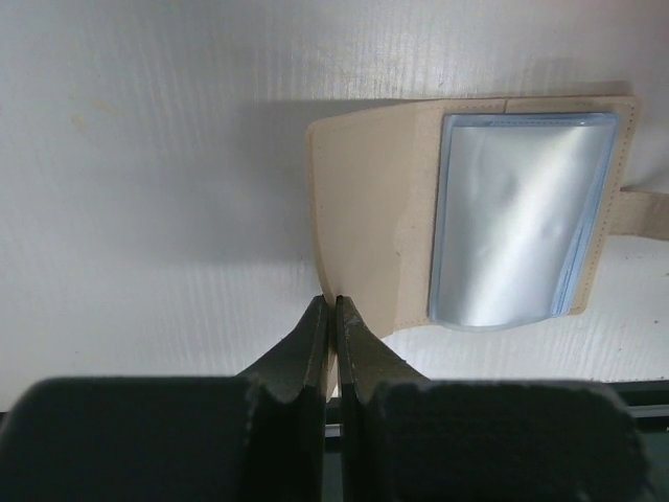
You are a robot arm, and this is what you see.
The 3D distance between the spot at (647, 416) and the spot at (617, 136) comes to 18.2 cm.
The 3D distance between the spot at (181, 73) and the spot at (532, 391) comes to 15.7 cm.
The 3D distance between the spot at (608, 306) and the spot at (227, 58) comes to 21.6 cm.
In the depth comparison of the spot at (532, 391) and the spot at (91, 103), the closer one is the spot at (532, 391).
